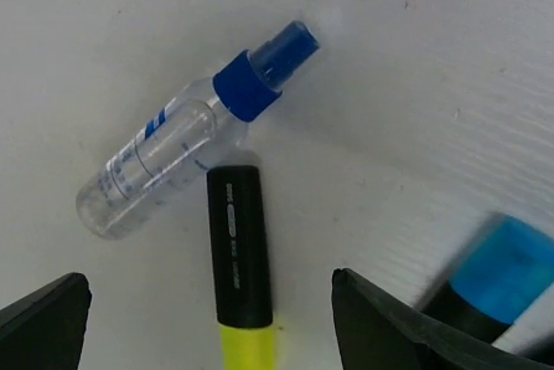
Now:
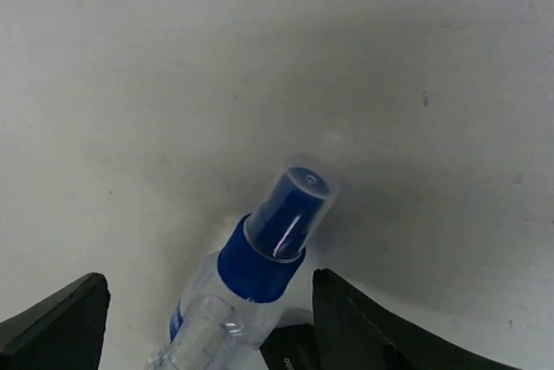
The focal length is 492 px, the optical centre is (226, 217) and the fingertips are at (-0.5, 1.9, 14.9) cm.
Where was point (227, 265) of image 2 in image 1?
[221, 79]
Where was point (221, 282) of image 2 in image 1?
[213, 91]
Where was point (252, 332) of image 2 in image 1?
[218, 143]
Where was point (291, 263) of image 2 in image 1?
[272, 93]
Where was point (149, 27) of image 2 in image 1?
out of view
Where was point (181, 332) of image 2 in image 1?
[159, 130]
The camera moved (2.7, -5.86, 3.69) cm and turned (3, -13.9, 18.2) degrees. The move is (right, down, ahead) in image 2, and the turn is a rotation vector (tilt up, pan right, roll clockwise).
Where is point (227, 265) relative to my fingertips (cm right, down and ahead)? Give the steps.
In image 1: (221, 79)
Lens distortion: small
Corrected for the turn = (221, 79) rotated by (-3, 13.9, -18.2) degrees = (300, 94)
Parallax in y = 94 - 265 = -171 px
Pixels from centre = 94 - 217 = -123 px
Depth = (focal length · move down - pixels from centre · move ahead) / parallax = (492 · (-5.86) - (-123) · 3.69) / (-171) = (-2883.12 - (-453.87)) / (-171) = -2429.25 / (-171) = 14.2 cm
Right of the camera = (x - centre x) · depth / focal length = (227 - 226) · 14.2 / 492 = 0.0 cm
Down from the camera = (y - centre y) · depth / focal length = (265 - 217) · 14.2 / 492 = 1.4 cm
Offset = (right, down, depth) - fingertips = (0.0, 1.4, 14.2) - (-0.5, 1.9, 14.9) = (0.5, -0.5, -0.7) cm
Would closing now pinch that exact spot? yes
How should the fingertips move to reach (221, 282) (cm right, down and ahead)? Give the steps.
In image 1: (213, 91)
Lens distortion: small
Corrected for the turn = (213, 91) rotated by (-3, 13.9, -18.2) degrees = (296, 108)
Parallax in y = 108 - 282 = -174 px
Pixels from centre = 108 - 217 = -109 px
Depth = (focal length · move down - pixels from centre · move ahead) / parallax = (492 · (-5.86) - (-109) · 3.69) / (-174) = (-2883.12 - (-402.21)) / (-174) = -2480.91 / (-174) = 14.3 cm
Right of the camera = (x - centre x) · depth / focal length = (221 - 226) · 14.3 / 492 = -0.1 cm
Down from the camera = (y - centre y) · depth / focal length = (282 - 217) · 14.3 / 492 = 1.9 cm
Offset = (right, down, depth) - fingertips = (-0.1, 1.9, 14.3) - (-0.5, 1.9, 14.9) = (0.4, 0.0, -0.6) cm
Would closing now pinch that exact spot? yes
